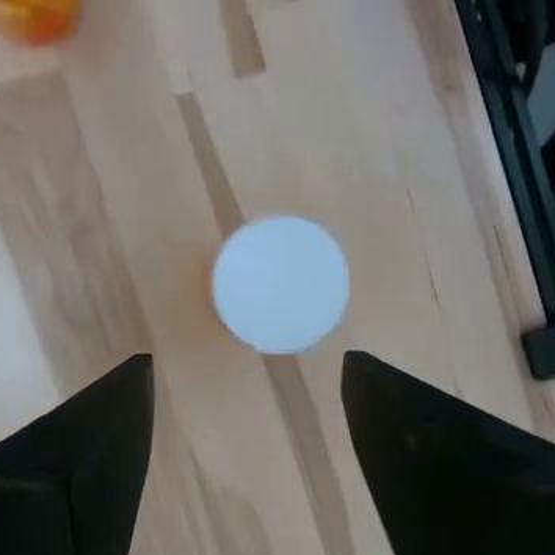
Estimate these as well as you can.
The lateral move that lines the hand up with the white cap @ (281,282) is 1.4 centimetres to the right.
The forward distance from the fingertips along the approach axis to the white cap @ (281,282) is 6.1 centimetres.
